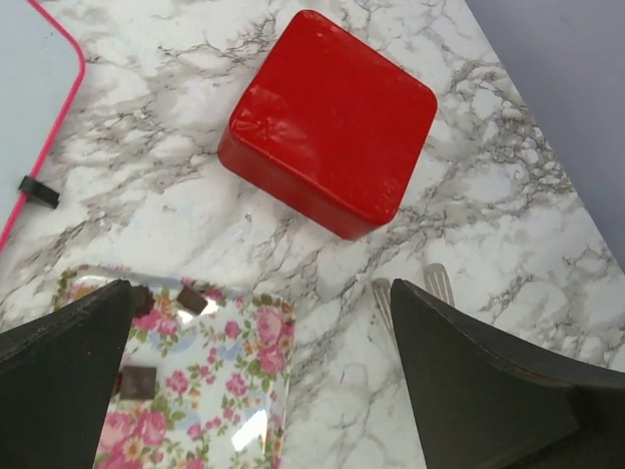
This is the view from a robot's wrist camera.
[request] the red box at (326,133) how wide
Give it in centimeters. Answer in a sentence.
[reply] The span of the red box at (326,133) from edge to edge is 18.2 centimeters.
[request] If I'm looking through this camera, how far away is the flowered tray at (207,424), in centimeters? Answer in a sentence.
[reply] The distance from the camera to the flowered tray at (207,424) is 38.0 centimeters.
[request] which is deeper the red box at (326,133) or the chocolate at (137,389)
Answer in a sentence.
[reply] Seen from the camera, of the red box at (326,133) and the chocolate at (137,389) the further one is the red box.
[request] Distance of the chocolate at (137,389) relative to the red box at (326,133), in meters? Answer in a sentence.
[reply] A straight line from the red box at (326,133) to the chocolate at (137,389) would be 0.285 meters long.
